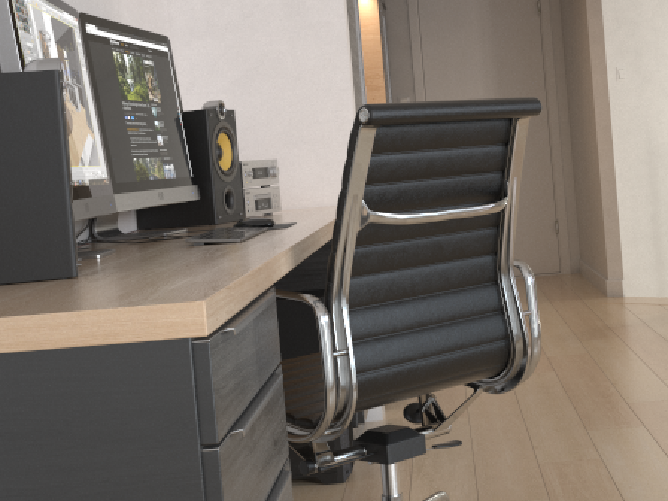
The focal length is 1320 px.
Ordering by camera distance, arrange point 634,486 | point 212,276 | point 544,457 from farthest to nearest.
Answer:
point 544,457, point 634,486, point 212,276

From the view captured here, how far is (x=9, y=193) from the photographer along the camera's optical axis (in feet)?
6.82

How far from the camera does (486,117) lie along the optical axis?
2471 millimetres

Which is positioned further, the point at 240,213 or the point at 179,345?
the point at 240,213

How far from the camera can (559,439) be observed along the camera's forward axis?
4.02m

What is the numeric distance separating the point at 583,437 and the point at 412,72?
5340mm

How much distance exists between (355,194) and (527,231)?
22.4 feet

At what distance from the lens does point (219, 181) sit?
3795 mm

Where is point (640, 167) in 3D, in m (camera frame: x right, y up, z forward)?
(1.78, 0.48, 7.56)

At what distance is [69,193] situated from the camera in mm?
2097

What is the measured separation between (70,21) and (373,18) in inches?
200

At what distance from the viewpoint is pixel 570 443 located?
3951mm

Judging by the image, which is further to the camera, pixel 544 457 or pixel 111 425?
pixel 544 457

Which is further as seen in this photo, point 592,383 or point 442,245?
point 592,383

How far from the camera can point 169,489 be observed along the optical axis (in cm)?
156

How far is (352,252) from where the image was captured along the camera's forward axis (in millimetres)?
2385

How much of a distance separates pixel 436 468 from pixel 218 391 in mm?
2301

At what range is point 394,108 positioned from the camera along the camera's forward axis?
2310mm

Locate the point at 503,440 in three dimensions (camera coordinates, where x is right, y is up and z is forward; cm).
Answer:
(52, -59, 408)

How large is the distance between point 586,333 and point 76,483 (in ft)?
15.9

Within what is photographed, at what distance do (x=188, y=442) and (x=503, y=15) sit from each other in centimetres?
773

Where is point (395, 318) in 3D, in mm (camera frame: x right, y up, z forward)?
(117, -127, 2494)

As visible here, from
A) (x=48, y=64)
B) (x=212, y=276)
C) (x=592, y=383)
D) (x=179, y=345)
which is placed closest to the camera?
(x=179, y=345)
